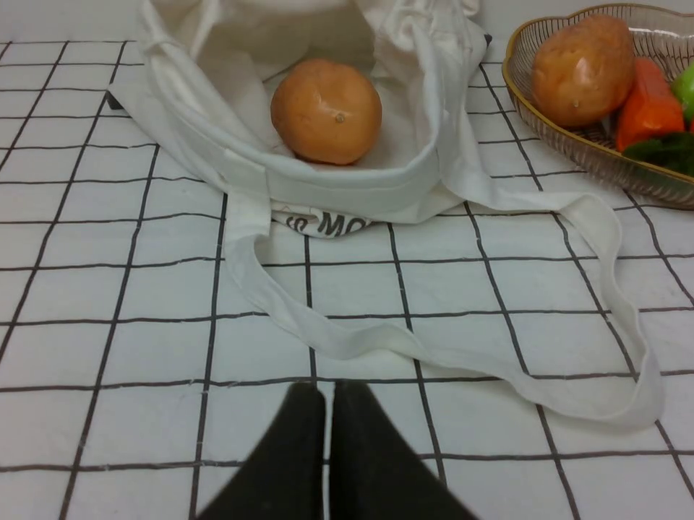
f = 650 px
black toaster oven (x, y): Not in view.
potato visible: Yes.
